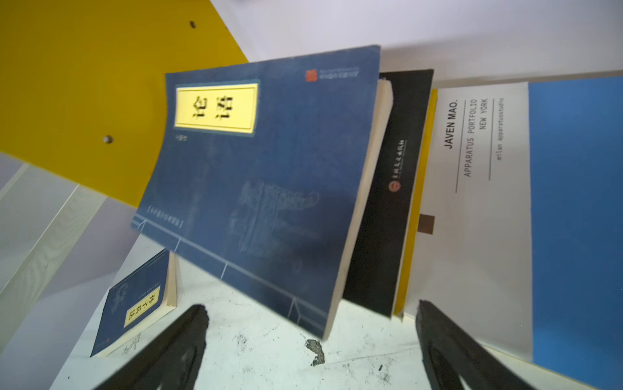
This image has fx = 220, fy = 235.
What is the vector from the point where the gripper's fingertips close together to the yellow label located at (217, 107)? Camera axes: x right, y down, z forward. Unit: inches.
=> (-2.6, -4.2, 2.7)
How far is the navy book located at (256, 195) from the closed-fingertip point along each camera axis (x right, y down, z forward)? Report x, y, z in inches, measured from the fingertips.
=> (-1.2, -1.8, 1.6)
